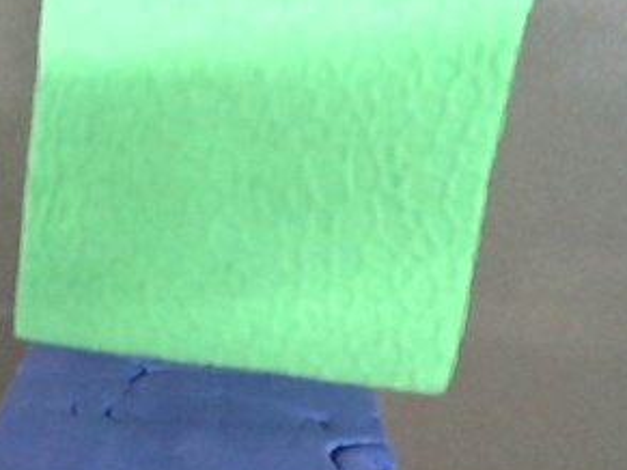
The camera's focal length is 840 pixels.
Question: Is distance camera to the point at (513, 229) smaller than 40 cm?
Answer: yes

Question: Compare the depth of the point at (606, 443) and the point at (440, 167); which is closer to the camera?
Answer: the point at (440, 167)

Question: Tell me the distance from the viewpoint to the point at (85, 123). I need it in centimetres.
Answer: 10.0 cm

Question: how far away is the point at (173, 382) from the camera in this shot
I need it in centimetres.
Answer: 13.3 cm

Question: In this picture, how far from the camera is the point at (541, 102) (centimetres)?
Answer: 16.5 cm

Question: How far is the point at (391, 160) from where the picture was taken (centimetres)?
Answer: 10.5 cm

